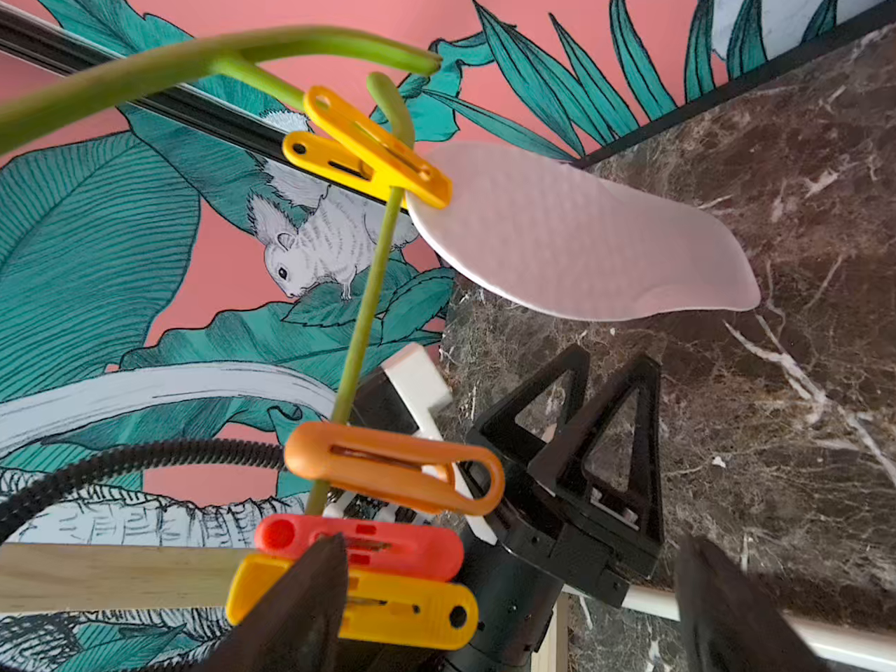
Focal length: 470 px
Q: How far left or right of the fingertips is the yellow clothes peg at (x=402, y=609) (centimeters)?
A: left by 2.6
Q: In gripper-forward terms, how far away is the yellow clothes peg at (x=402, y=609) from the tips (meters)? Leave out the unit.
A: 0.009
